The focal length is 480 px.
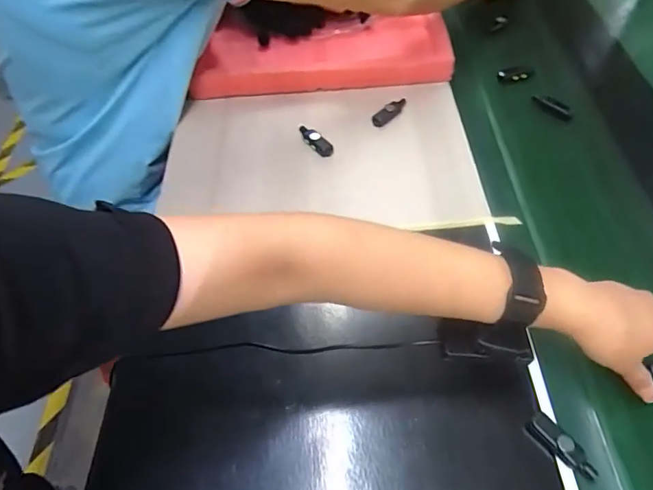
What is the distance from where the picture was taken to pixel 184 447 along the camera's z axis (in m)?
0.391

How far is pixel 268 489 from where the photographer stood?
1.191ft

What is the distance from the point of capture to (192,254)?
265 mm

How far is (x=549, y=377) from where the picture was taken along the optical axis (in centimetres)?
37.6

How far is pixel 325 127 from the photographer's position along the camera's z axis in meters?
0.618

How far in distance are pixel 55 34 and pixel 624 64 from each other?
40.97 inches

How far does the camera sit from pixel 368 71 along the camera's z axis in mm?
647

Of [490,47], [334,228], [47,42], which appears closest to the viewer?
[334,228]

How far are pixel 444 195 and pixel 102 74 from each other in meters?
0.452

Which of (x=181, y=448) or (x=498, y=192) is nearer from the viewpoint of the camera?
(x=181, y=448)

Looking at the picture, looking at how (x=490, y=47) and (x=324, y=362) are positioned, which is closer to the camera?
(x=324, y=362)

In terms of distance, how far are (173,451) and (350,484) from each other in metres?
0.143

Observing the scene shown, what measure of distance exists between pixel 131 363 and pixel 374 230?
0.252m

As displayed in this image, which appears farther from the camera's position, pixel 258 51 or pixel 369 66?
pixel 258 51

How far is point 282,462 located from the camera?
1.224ft

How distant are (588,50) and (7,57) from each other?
102.0cm

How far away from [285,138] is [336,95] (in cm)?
11.3

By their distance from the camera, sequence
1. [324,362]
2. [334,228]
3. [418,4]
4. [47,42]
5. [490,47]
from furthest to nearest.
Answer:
[490,47] > [418,4] > [47,42] > [324,362] > [334,228]

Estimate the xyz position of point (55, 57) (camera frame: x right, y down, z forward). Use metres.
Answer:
(-0.299, -0.208, 0.554)

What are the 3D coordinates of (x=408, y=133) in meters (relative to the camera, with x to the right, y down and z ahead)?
(0.110, -0.149, 0.627)

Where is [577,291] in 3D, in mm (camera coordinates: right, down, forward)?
(176, 32, 321)

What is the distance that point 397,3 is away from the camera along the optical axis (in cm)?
60.0

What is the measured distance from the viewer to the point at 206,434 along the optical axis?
15.51 inches
